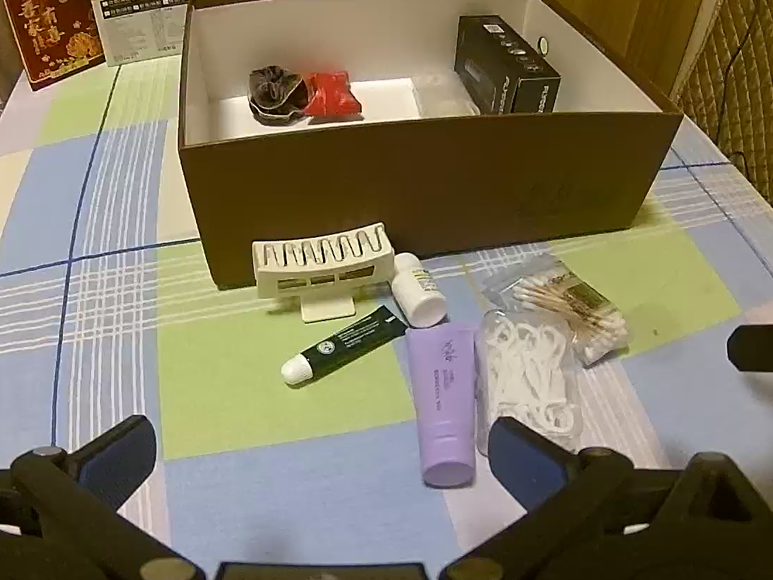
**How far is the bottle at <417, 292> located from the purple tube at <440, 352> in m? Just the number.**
0.04

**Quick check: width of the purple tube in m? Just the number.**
0.03

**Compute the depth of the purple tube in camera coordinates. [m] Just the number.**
0.30

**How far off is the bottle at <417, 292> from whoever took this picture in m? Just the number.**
0.32

